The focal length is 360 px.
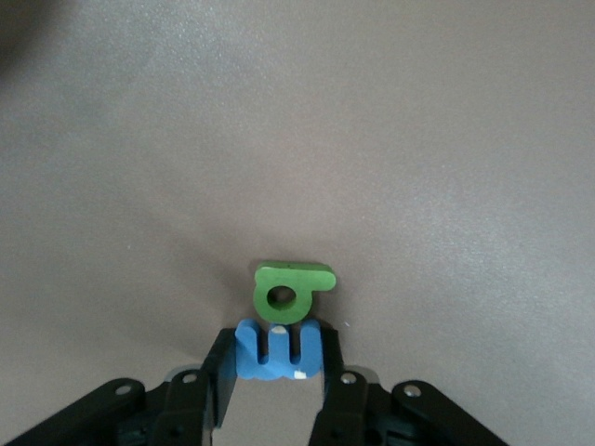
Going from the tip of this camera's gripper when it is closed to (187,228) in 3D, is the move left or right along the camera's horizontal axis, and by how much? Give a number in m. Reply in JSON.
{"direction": "left", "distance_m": 0.036}

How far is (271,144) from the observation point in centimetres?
14.1

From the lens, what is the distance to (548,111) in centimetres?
14.1

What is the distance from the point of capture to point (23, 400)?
0.158 m

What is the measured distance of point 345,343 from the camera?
156mm

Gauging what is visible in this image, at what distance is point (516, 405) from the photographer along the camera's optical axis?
162 millimetres

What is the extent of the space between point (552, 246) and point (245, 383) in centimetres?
14.4

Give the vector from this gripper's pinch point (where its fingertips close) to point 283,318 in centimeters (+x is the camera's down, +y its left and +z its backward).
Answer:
(-2.5, -0.3, 1.8)

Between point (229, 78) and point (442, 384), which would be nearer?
point (229, 78)

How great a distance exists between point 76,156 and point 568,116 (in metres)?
0.195

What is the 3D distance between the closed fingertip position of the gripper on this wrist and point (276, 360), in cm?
1.8

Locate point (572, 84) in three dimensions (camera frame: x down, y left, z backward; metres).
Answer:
(-0.056, -0.106, -0.139)

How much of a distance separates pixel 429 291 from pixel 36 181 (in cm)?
16.6

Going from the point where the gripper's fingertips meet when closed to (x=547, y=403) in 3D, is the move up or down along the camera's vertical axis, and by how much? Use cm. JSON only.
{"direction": "down", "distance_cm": 1.8}

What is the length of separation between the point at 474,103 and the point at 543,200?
4.9cm

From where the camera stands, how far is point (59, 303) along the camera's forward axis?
150mm

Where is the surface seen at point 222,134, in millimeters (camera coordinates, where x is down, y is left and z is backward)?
(-36, 30, -140)

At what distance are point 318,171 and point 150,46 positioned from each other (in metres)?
0.079

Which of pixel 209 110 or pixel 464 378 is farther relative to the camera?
pixel 464 378

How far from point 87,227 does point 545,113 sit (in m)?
0.188

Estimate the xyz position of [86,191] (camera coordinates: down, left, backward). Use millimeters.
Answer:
(-14, 85, -143)

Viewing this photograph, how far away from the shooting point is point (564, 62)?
0.138 metres

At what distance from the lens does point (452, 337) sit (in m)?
0.156

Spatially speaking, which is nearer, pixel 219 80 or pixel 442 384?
pixel 219 80

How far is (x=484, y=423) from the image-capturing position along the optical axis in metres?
0.164
